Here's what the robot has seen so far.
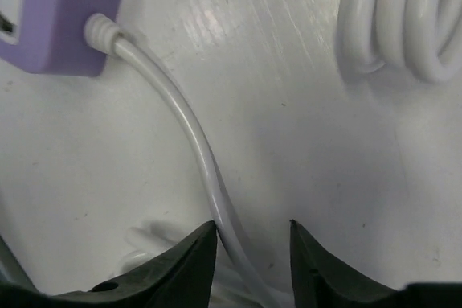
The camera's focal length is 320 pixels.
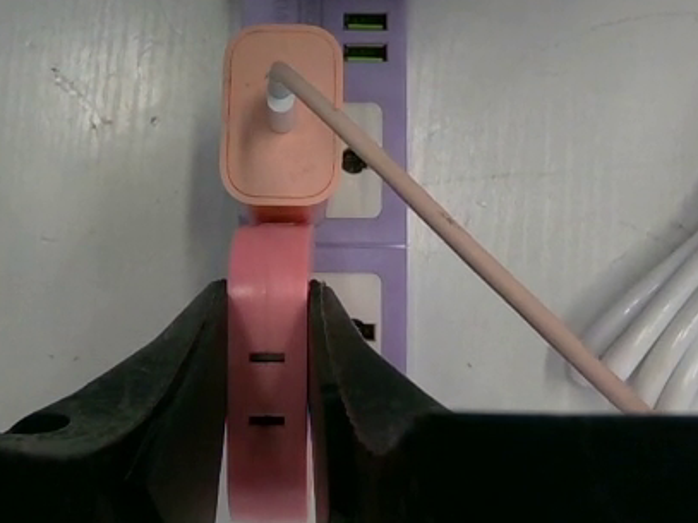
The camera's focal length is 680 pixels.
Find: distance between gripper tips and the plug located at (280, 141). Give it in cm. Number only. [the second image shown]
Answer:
3.5
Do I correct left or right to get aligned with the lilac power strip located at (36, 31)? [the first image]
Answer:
left
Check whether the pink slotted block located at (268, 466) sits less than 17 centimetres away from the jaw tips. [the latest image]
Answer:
yes
